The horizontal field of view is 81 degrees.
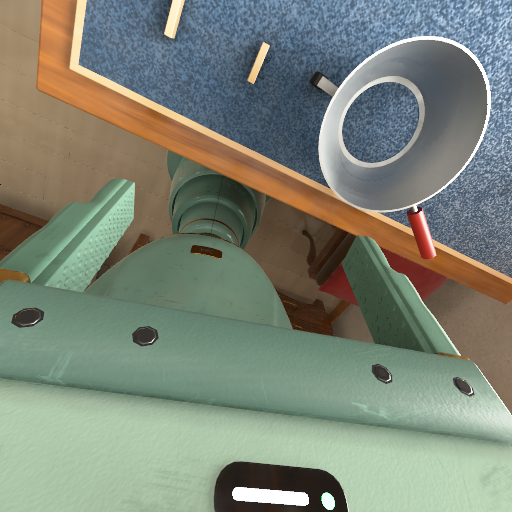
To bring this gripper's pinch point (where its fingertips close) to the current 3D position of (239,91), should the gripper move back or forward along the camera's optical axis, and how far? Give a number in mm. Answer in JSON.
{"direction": "forward", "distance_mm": 295}

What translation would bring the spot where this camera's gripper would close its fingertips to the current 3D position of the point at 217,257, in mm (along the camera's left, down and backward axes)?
(69, 18, -418)

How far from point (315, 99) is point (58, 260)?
1.519ft

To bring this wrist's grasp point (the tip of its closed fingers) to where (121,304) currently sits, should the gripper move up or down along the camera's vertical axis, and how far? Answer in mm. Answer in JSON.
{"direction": "down", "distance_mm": 25}

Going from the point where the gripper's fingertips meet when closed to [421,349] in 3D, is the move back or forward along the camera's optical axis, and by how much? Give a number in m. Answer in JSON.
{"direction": "back", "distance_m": 0.056}

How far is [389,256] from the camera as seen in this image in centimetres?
106.4

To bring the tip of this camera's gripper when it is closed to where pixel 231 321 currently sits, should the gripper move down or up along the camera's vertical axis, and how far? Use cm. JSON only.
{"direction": "down", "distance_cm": 2.9}

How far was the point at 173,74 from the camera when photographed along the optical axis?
17.08 inches

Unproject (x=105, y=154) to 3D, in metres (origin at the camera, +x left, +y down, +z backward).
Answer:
(0.711, -0.480, -1.419)

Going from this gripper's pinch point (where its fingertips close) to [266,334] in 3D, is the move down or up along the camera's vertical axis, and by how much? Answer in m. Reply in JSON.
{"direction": "down", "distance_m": 0.032}

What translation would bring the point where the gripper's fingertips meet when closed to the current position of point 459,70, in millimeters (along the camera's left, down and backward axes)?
(-246, -205, -204)

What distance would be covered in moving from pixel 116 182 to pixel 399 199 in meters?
0.420

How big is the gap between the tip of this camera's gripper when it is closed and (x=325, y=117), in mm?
280

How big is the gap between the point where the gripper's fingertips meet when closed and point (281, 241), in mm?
1565

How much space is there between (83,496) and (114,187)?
0.114 metres

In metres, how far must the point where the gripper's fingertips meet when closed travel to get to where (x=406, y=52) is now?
0.345

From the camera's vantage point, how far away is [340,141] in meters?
0.458

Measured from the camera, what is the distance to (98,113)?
0.471m

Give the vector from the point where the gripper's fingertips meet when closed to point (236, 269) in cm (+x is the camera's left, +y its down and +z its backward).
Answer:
(3.3, 4.1, -42.0)

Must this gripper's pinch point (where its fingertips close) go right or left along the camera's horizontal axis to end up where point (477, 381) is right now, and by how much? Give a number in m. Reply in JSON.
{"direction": "right", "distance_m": 0.057}
